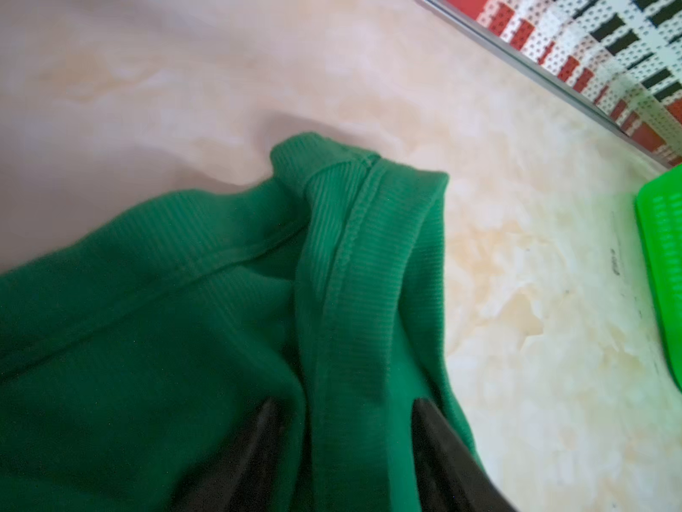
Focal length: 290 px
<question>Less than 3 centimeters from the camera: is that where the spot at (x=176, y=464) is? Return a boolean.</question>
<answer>false</answer>
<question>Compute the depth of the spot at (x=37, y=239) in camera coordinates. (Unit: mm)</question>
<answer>84 millimeters</answer>
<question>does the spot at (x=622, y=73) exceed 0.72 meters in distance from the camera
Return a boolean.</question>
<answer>false</answer>
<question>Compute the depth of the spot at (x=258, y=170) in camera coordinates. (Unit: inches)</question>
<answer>4.7 inches</answer>
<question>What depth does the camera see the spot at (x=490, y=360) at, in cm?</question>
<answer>15.4 centimeters</answer>
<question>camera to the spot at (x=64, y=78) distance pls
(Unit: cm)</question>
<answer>9.6 centimeters</answer>
